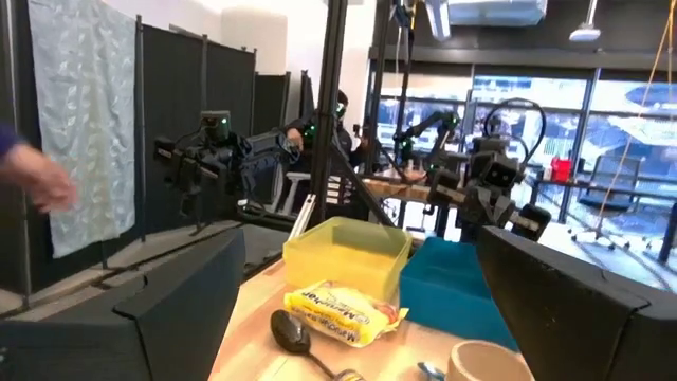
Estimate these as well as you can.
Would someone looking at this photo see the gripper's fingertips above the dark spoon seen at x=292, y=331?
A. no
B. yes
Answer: B
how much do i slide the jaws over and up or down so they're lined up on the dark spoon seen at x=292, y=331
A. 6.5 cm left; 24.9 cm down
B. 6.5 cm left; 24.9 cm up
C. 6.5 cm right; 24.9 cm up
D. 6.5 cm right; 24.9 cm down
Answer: A
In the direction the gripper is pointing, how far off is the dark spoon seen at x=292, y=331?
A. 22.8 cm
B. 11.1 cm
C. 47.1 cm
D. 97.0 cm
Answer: A
